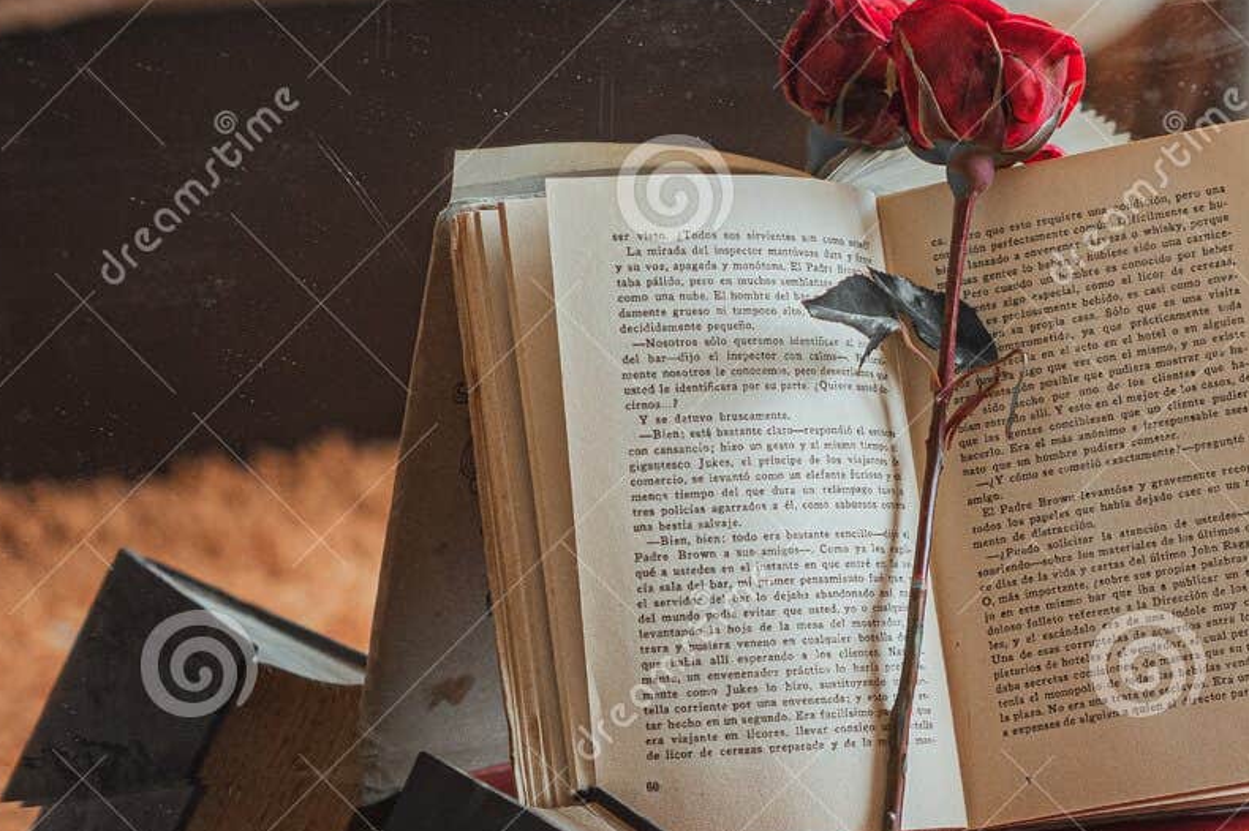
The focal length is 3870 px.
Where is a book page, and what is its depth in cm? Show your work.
Location: (1137, 490)
Edge pixels: (1120, 149), (1153, 806)
Apparent span = sqrt((1153 - 1120)^2 + (806 - 149)^2) = 658 px
Actual span: about 15.5 cm
Distance = focal length * actual span / apparent span = 3870 * 15.5 / 658 = 91.2 cm
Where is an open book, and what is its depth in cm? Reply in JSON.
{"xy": [802, 498], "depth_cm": 88.9}
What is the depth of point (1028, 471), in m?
0.910
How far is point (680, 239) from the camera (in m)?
0.880
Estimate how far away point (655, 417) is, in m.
0.875
